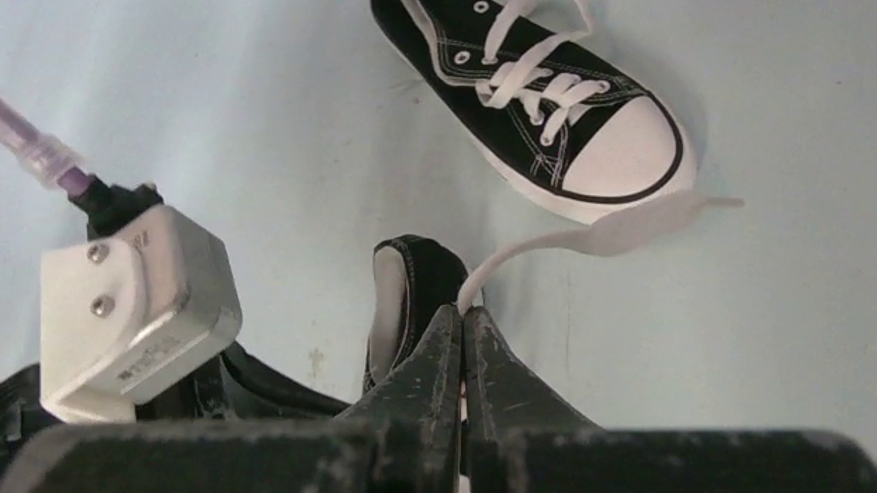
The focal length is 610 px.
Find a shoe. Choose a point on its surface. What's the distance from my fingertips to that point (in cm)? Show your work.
Where the fingertips would meet: at (462, 318), depth ≈ 14.9 cm
Shoe: at (576, 132), depth ≈ 33.7 cm
Ahead = object depth − fingertip depth = 33.7 − 14.9 = 18.8 cm
Right of the fingertips ≈ 6.3 cm
Down from the fingertips ≈ -8.1 cm
Distance = √(ahead² + right² + down²) = √(18.8² + 6.3² + (-8.1)²) = 21.4 cm
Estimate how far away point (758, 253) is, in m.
0.33
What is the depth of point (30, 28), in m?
0.59
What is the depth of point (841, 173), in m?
0.32
